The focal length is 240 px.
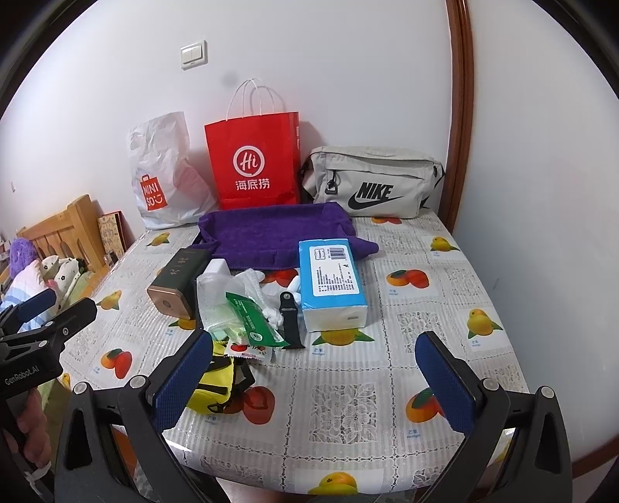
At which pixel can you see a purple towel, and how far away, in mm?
(278, 232), 559 mm

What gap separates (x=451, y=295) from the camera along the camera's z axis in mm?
385

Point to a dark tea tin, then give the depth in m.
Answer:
(177,280), 0.345 m

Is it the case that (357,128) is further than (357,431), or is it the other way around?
(357,128)

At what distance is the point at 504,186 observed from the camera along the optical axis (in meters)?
0.43

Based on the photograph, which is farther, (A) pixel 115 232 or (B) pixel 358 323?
(A) pixel 115 232

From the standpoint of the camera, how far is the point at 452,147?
598 millimetres

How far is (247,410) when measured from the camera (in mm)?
244

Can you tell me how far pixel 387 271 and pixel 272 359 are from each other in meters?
0.27

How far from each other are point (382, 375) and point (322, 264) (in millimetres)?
190

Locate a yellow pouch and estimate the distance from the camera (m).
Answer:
(214, 380), 0.258 m

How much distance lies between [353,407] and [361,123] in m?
0.69

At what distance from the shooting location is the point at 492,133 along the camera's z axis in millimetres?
432

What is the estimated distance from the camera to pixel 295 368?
0.964 ft

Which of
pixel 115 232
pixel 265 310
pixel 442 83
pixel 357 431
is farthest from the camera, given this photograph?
pixel 115 232

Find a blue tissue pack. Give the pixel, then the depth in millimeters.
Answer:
(332, 280), 345 millimeters

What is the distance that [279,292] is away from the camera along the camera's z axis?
1.337 feet

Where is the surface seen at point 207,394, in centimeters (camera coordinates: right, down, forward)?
(-12.4, 15.2, 22.7)

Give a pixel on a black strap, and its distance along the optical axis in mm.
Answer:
(290,321), 338 mm

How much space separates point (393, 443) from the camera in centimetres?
20.3

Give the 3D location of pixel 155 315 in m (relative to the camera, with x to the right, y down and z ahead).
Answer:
(-0.295, 0.097, 0.363)

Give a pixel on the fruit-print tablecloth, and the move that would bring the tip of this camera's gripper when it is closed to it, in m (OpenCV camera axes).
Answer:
[348,402], offset (0.039, 0.132, 0.122)

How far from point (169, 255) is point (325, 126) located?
1.803ft
